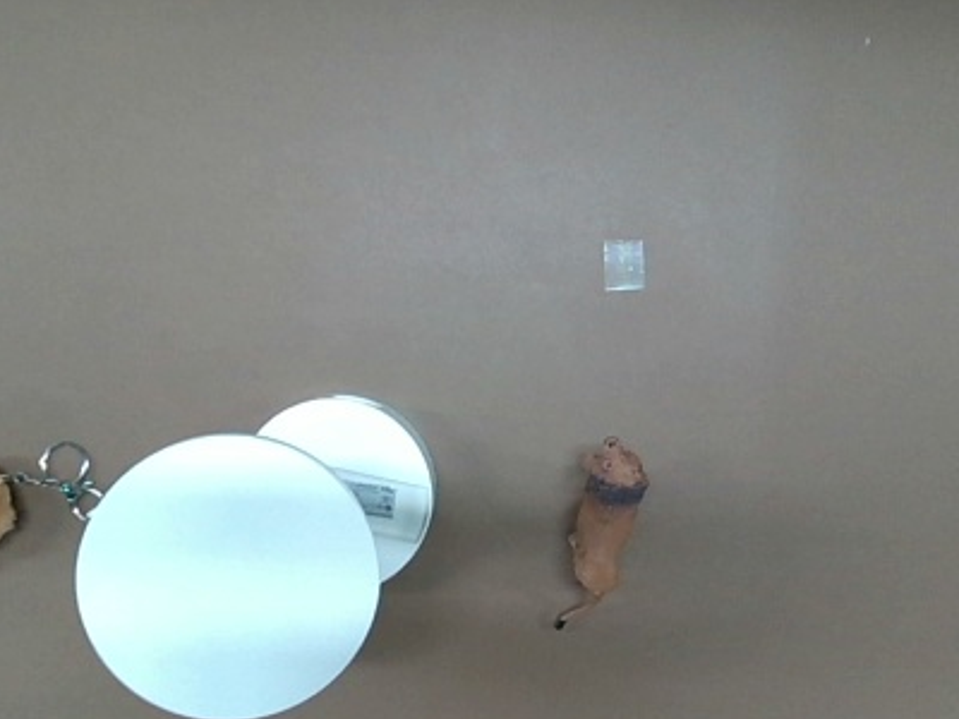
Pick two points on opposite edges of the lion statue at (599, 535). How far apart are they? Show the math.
Real size ≈ 3.6 cm
Endpoints: (568, 529), (629, 542)
Size in pixels = sqrt((629 - 568)^2 + (542 - 529)^2) = 62 px
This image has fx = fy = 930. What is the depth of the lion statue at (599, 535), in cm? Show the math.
Depth = focal length * real size / size in pixels = 930 * 3.6 / 62 = 54.0 cm
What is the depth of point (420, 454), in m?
0.543
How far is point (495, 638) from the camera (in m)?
0.587
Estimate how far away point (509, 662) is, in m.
0.588
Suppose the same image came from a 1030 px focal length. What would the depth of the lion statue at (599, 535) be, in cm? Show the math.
Depth = focal length * real size / size in pixels = 1030 * 3.6 / 62 = 59.8 cm
